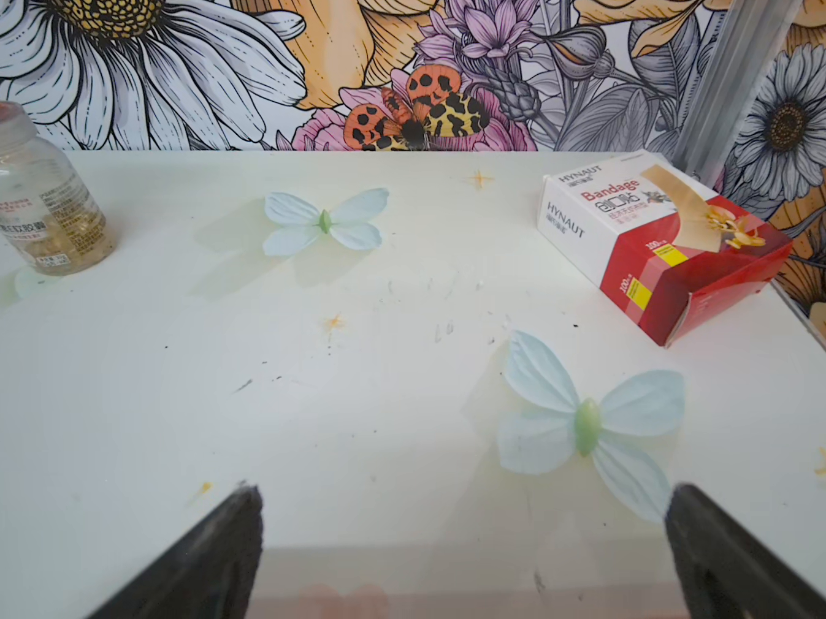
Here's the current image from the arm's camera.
To face the small brownish vial head-on, the arm should shift in its camera frame up.
Compared with the fingertips, the red-and-white bandage box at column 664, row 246 sits off to the side by 12.1 centimeters right.
The approach depth from the fingertips to the red-and-white bandage box is about 17.0 centimeters.
Measured left/right from the fingertips, the small brownish vial sits 26.7 centimeters left.
